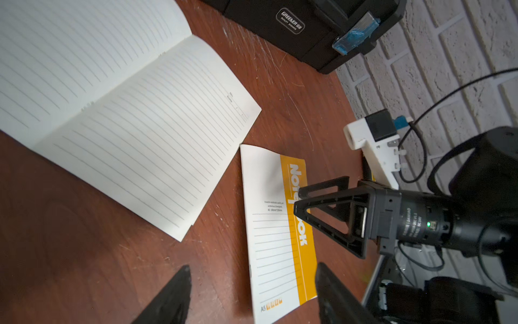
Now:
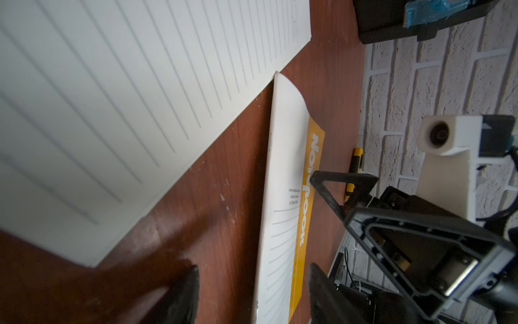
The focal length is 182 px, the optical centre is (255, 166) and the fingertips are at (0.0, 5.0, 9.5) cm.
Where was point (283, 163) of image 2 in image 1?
[255, 188]
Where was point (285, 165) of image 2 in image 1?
[257, 188]
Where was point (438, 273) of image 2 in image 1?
[359, 225]
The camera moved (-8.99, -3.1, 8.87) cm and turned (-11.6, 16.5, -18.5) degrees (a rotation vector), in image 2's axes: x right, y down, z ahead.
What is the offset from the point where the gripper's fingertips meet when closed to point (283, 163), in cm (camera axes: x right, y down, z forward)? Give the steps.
Same point in image 1: (255, 188)
Lens distortion: small
Without the rotation = (255, 188) rotated by (11.6, -16.5, 18.5) degrees = (201, 142)
Shift in x = 201 − 283 = -82 px
Pixels from centre = 201 − 255 = -54 px
Depth = (focal length × move right − pixels from centre × move ahead) / shift = (182 × (-8.99) − (-54) × 8.87) / (-82) = (-1636.18 − (-478.98)) / (-82) = -1157.2 / (-82) = 14.1 cm
Right of the camera = (x − centre x) × depth / focal length = (283 − 255) × 14.1 / 182 = 2.2 cm
Down from the camera = (y − centre y) × depth / focal length = (163 − 166) × 14.1 / 182 = -0.2 cm
Offset = (right, down, depth) − fingertips = (2.2, -0.2, 14.1) − (0.0, 5.0, 9.5) = (2.2, -5.2, 4.6) cm
Between the fingers? no
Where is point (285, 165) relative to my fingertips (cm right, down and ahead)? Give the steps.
Same point in image 1: (257, 188)
Lens distortion: small
Without the rotation = (257, 188) rotated by (11.6, -16.5, 18.5) degrees = (203, 142)
Shift in x = 203 − 285 = -82 px
Pixels from centre = 203 − 255 = -52 px
Depth = (focal length × move right − pixels from centre × move ahead) / shift = (182 × (-8.99) − (-52) × 8.87) / (-82) = (-1636.18 − (-461.24)) / (-82) = -1174.94 / (-82) = 14.3 cm
Right of the camera = (x − centre x) × depth / focal length = (285 − 255) × 14.3 / 182 = 2.4 cm
Down from the camera = (y − centre y) × depth / focal length = (165 − 166) × 14.3 / 182 = -0.1 cm
Offset = (right, down, depth) − fingertips = (2.4, -0.1, 14.3) − (0.0, 5.0, 9.5) = (2.4, -5.1, 4.8) cm
Between the fingers? no
